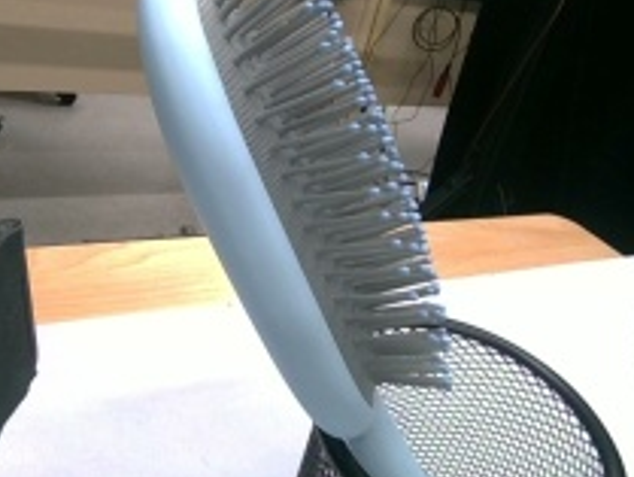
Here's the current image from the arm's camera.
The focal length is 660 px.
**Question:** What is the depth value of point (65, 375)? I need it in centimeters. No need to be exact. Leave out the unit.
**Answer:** 29

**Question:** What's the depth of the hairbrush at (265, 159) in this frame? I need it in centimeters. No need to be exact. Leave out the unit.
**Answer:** 12

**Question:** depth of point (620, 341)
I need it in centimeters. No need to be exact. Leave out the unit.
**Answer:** 44

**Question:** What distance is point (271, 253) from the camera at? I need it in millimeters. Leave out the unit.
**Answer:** 125

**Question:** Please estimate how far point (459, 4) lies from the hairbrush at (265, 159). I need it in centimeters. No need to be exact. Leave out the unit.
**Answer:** 163

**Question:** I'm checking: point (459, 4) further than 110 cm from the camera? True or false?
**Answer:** true

